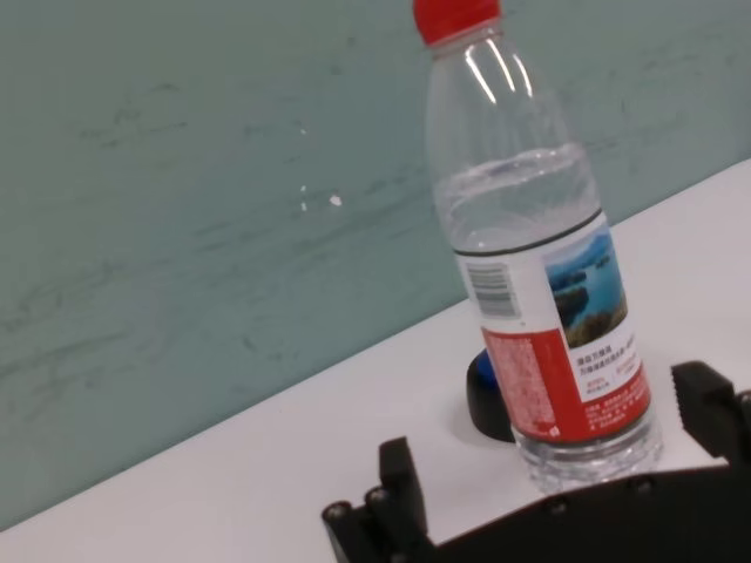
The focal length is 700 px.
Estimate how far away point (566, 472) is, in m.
0.31
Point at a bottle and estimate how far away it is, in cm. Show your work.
Position in the image: (514, 188)
Edge pixels: (457, 257), (602, 213)
Apparent size = sqrt((602 - 457)**2 + (257 - 213)**2) = 152 px
Physical size ~ 6.0 cm
Depth = focal length * physical size / apparent size = 700 * 6.0 / 152 = 27.6 cm
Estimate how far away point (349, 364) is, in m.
0.57
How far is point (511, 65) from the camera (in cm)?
27.2
